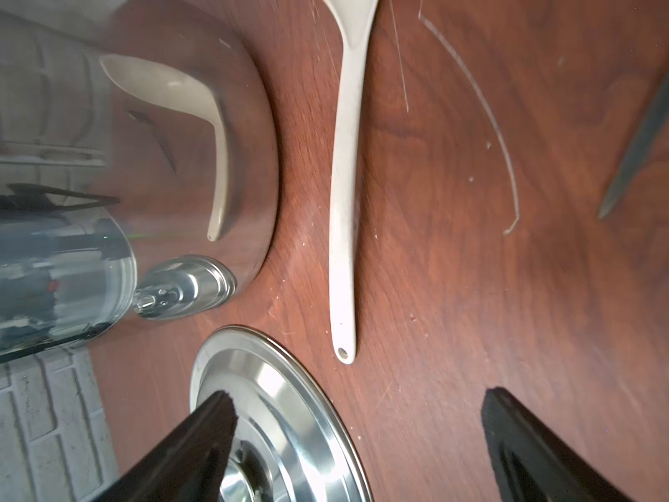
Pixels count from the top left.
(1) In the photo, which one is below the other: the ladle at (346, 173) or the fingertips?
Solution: the fingertips
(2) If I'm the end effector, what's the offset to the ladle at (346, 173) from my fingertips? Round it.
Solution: 0 inches left; 2 inches up; 4 inches forward
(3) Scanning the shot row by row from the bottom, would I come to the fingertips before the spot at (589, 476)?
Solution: no
